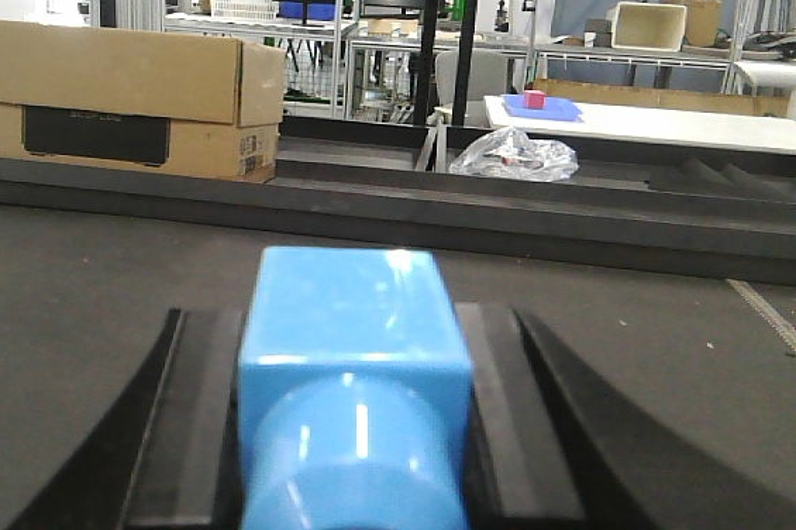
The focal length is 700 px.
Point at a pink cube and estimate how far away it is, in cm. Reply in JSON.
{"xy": [534, 99], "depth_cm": 216.8}
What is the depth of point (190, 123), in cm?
104.6
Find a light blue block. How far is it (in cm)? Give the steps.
Location: (355, 371)
Edge pixels: (240, 389), (469, 389)
Span in the image = 469 − 240 = 229 px
Real span ≈ 2.8 cm
Distance from the camera = focal length × real span ÷ span in the image = 700 × 2.8 ÷ 229 = 8.6 cm
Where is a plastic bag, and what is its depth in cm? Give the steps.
Location: (503, 152)
Edge pixels: (467, 149), (575, 159)
Span in the image = √((575 − 467)² + (159 − 149)²) = 108 px
Real span ≈ 24.5 cm
Distance from the camera = focal length × real span ÷ span in the image = 700 × 24.5 ÷ 108 = 158.8 cm
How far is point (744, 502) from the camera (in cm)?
6.5
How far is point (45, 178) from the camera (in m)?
1.069
